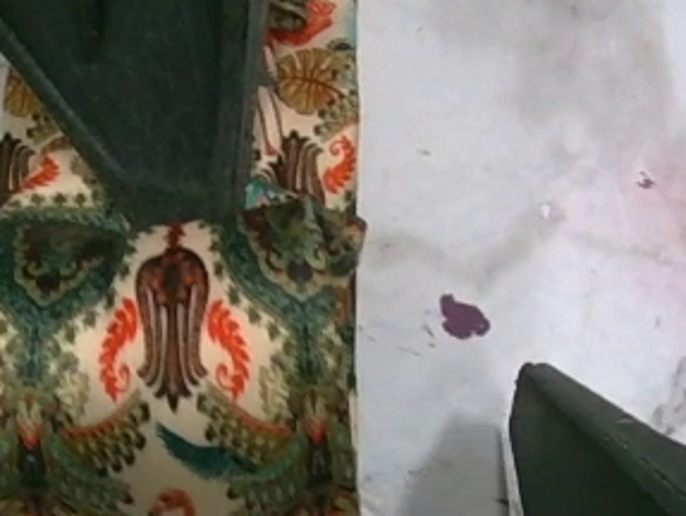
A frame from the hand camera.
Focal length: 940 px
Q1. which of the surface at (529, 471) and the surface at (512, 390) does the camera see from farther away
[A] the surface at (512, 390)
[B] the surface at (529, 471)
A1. A

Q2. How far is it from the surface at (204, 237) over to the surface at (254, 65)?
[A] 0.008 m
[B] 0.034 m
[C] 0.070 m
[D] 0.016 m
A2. B

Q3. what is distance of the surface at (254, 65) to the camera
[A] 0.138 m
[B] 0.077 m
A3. A

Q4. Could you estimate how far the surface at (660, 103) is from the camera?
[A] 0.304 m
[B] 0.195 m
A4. B

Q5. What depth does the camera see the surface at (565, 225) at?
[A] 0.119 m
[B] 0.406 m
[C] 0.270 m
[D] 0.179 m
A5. D

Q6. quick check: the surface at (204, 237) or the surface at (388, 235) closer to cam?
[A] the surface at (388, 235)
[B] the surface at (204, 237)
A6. B

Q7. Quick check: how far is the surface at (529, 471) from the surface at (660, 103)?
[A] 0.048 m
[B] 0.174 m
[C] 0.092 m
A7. C

